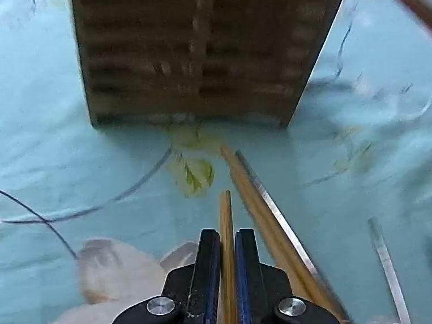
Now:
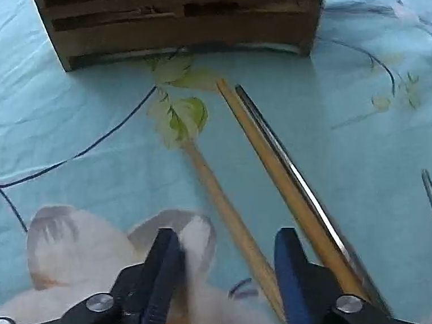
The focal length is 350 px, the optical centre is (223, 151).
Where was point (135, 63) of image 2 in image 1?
[153, 126]
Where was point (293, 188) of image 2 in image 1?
[277, 230]
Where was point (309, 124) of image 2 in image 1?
[288, 183]
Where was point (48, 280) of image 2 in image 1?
[100, 296]
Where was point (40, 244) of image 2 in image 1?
[90, 269]
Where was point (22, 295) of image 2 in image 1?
[76, 309]
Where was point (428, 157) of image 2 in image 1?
[375, 207]
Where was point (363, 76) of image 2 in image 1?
[328, 144]
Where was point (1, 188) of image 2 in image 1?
[49, 223]
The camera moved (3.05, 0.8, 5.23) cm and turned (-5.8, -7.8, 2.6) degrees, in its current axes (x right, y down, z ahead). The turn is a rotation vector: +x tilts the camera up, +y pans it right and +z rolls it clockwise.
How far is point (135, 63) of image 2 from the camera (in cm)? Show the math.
Match in image 1: (153, 126)
Lens distortion: too large to triangulate
Depth ≈ 17.8 cm
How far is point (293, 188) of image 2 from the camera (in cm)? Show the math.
Match in image 1: (277, 230)
Lens distortion: small
Without the rotation = (277, 230) rotated by (5.8, 7.8, -2.6) degrees = (329, 192)
Shift in x = 329 − 293 = 36 px
Pixels from centre = 329 − 223 = 106 px
Depth = (focal length × move right − pixels from centre × move ahead) / shift = (350 × 3.05 − 106 × 5.23) / 36 = (1067.5 − 554.38) / 36 = 513.12 / 36 = 14.3 cm
